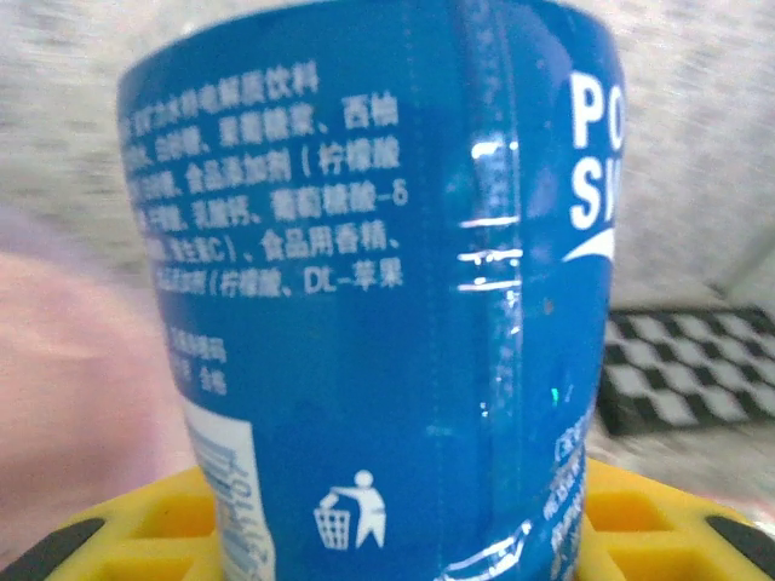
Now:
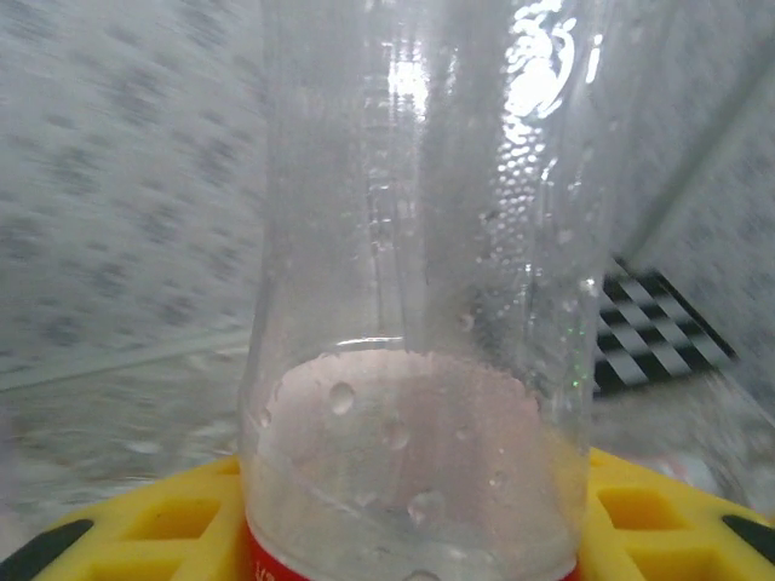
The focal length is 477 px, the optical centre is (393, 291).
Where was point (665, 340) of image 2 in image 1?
[762, 380]
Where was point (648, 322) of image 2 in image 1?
[744, 360]
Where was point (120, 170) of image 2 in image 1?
hidden
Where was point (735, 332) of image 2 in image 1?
out of view
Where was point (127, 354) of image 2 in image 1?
hidden
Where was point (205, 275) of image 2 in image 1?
hidden
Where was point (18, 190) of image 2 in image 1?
hidden
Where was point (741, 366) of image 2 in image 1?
out of view
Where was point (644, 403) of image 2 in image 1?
[736, 442]
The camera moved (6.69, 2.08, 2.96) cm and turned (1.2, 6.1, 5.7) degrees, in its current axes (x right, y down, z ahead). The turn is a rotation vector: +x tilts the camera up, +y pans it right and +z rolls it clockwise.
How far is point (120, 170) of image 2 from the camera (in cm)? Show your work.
Same point in image 1: hidden, so can't triangulate
Depth ≈ 41.7 cm
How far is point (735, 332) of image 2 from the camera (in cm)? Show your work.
Same point in image 1: out of view, so can't triangulate
Depth ≈ 75.4 cm
